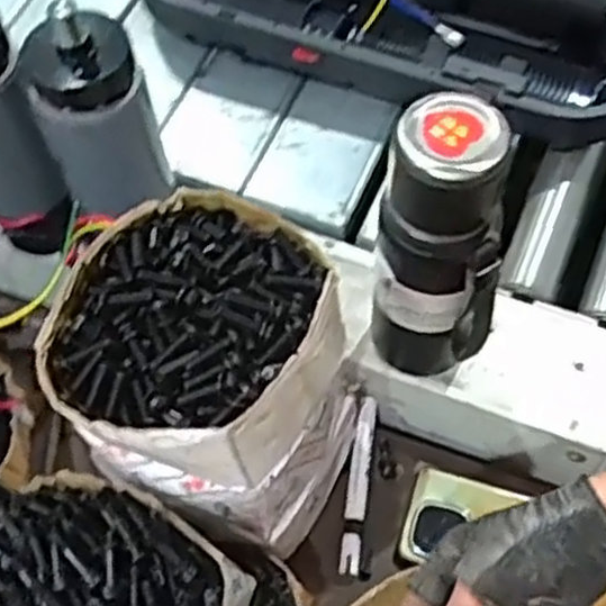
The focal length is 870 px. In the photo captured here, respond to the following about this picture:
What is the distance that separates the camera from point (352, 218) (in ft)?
2.451

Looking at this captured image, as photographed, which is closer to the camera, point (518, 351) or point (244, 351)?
point (244, 351)

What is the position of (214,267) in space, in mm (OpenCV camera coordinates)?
(-50, -20, 502)

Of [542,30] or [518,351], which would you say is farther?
[542,30]

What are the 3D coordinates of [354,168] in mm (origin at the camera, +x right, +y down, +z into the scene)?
(45, -117, 764)

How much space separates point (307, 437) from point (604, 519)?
183mm

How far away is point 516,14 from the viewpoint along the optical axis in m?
0.782

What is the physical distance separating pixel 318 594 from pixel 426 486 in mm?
117

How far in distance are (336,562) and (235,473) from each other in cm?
19.6

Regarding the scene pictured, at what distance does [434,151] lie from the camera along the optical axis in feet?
1.548

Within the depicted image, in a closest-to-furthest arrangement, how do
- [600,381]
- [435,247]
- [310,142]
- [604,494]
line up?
1. [604,494]
2. [435,247]
3. [600,381]
4. [310,142]

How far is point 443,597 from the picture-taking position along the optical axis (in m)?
0.515

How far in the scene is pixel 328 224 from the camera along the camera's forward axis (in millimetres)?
741

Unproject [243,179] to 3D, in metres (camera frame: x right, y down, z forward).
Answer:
(-0.053, -0.112, 0.798)

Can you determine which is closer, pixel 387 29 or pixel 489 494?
pixel 489 494

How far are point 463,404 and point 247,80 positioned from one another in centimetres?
36.7

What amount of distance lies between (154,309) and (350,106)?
0.372 metres

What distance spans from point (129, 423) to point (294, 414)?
0.332ft

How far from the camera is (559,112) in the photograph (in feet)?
2.368

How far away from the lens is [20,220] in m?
0.685

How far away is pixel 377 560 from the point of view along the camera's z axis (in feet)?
2.163

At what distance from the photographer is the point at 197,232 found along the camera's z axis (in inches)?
20.27

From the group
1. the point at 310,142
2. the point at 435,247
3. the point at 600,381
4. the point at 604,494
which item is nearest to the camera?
the point at 604,494
